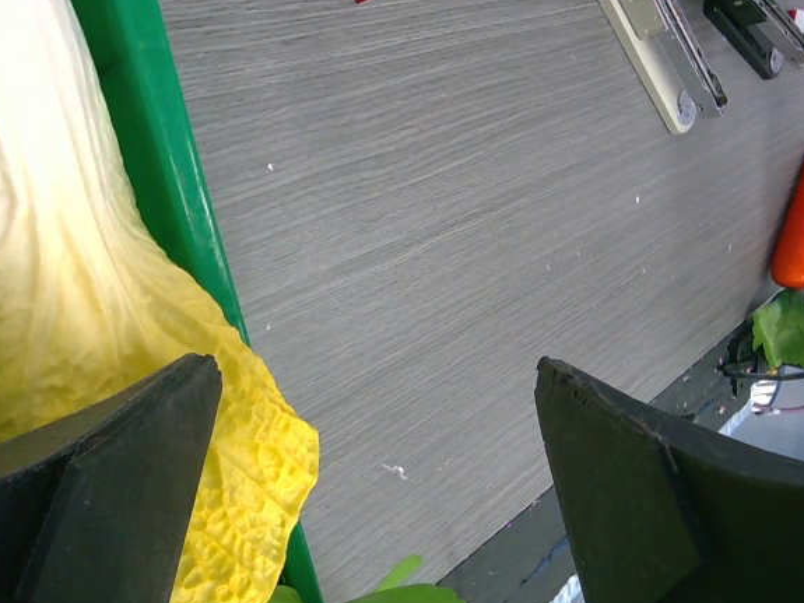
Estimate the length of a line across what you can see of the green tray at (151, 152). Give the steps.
Real span ≈ 2.3 cm
Opposite edges: (125, 162), (193, 138)
Span in pixels = √((193 - 125)² + (162 - 138)²) = 72 px
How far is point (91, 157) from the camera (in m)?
0.140
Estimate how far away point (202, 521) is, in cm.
13.2
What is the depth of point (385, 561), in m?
0.332
